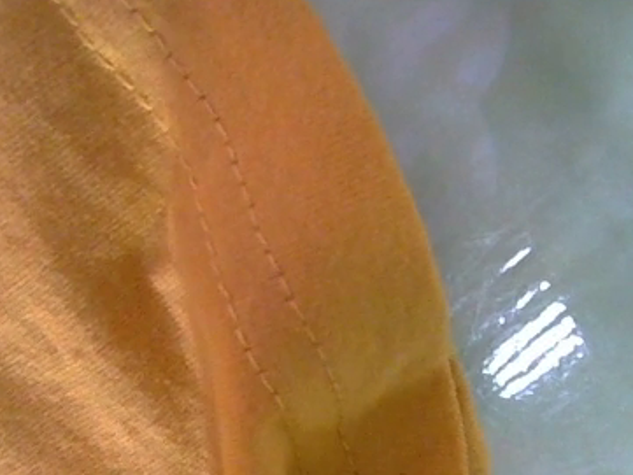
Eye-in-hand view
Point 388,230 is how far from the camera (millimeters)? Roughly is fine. 79
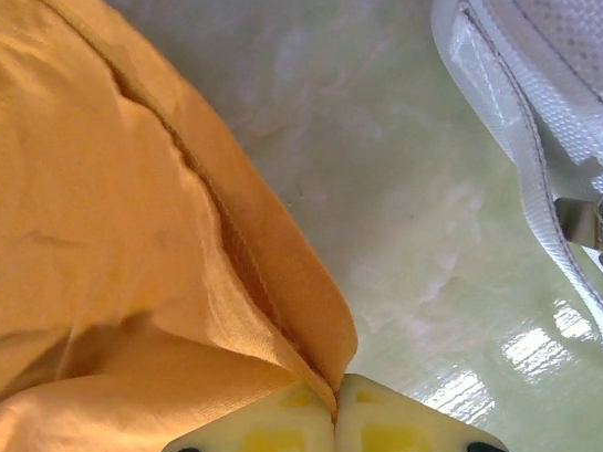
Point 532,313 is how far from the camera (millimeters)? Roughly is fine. 159
